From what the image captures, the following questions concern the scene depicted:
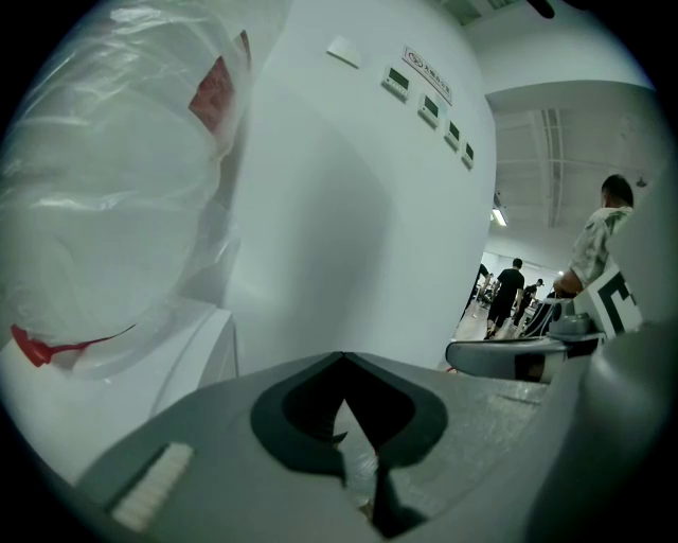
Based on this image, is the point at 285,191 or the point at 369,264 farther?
the point at 369,264

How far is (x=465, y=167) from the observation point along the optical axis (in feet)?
1.419

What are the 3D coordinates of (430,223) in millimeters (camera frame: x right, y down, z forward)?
(257, -140, 410)

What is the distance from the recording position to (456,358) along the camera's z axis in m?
0.127

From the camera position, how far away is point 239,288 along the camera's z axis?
0.825 ft

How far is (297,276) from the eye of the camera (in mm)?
291

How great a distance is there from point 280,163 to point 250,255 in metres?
0.161

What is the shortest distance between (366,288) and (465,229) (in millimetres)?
485

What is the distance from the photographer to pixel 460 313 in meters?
0.682

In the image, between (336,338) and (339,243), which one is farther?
(336,338)

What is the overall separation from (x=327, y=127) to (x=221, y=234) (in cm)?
26.6

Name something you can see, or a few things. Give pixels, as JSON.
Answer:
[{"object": "bottle", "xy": [116, 179]}]

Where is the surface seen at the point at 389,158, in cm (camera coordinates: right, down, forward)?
(10.9, -25.4, 30.5)

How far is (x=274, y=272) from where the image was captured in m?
0.271

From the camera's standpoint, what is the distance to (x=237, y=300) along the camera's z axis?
0.254 m

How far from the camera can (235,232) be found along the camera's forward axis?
22.7cm

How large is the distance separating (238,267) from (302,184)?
17.9 centimetres

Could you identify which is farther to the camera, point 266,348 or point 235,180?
point 266,348
